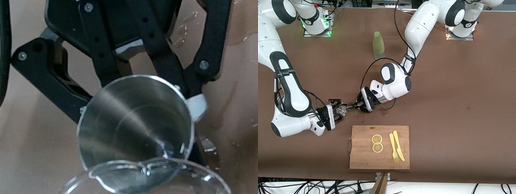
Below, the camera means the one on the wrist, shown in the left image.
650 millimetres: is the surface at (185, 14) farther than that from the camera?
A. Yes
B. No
B

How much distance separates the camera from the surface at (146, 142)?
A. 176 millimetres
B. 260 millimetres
A

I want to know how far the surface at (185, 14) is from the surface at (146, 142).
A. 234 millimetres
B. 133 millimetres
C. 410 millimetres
A

